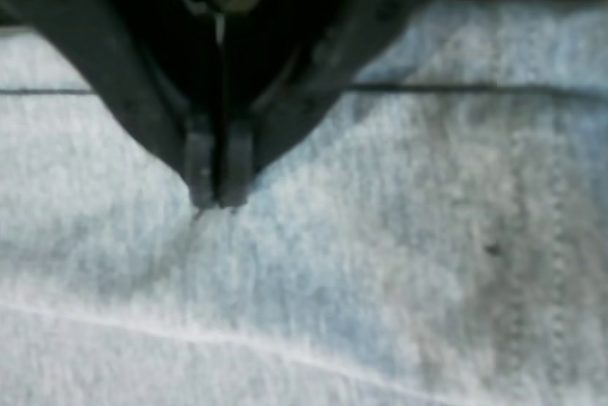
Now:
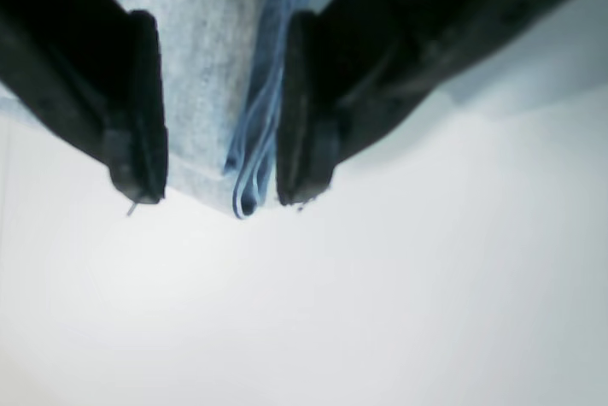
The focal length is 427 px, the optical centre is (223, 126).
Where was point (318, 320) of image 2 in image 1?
out of view
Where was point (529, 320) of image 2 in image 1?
out of view
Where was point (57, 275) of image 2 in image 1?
out of view
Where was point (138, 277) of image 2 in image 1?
out of view
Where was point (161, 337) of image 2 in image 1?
out of view
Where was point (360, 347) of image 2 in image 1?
out of view
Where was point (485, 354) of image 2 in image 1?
out of view
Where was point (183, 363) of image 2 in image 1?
out of view
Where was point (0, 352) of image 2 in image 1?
out of view
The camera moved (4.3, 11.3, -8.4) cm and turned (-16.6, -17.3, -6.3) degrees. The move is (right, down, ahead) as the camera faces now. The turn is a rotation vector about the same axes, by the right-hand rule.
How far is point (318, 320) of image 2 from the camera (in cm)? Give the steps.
Same point in image 1: out of view, so can't triangulate
Depth by eye ≈ 16.3 cm
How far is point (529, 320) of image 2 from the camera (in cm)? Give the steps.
Same point in image 1: out of view, so can't triangulate
Depth by eye ≈ 13.0 cm
